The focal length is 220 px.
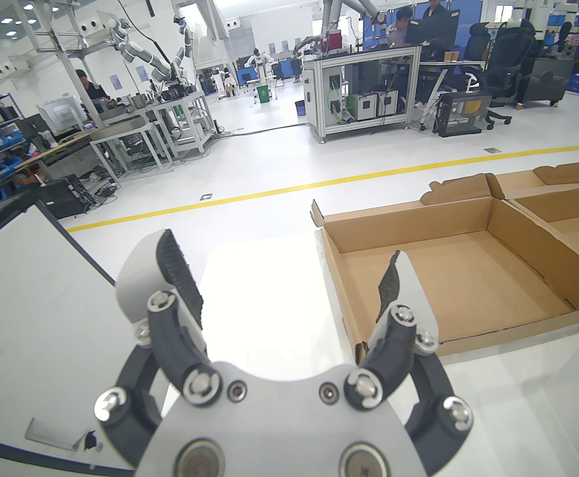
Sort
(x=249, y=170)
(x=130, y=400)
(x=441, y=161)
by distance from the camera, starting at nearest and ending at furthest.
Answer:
(x=130, y=400) → (x=441, y=161) → (x=249, y=170)

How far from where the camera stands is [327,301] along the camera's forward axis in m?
0.352

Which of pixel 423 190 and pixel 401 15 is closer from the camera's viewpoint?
pixel 423 190

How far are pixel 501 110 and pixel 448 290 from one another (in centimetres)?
430.3

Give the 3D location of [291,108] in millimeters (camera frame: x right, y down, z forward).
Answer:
(193, -2841, 4532)

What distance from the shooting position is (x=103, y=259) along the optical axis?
5.802 ft

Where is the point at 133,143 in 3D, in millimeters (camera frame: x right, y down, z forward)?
(-2426, -1603, 3412)

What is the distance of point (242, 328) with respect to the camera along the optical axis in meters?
0.332

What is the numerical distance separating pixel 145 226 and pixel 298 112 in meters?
3.515

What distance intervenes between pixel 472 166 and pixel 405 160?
1.878ft

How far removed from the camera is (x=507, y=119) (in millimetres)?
2497

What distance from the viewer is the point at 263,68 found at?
5.789 m

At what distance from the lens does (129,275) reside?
8.3 centimetres

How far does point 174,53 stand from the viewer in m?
3.682

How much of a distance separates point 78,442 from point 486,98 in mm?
3880

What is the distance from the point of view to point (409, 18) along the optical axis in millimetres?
2311

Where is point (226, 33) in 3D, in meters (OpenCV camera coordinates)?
(-1.405, -5.239, 5.132)

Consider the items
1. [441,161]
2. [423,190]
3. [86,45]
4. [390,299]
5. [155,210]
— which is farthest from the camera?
[86,45]

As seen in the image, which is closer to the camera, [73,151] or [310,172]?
[310,172]

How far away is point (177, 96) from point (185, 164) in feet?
3.300

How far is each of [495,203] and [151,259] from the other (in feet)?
1.703

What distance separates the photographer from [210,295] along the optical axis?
39.2 centimetres

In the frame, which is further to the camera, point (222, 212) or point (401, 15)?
point (401, 15)
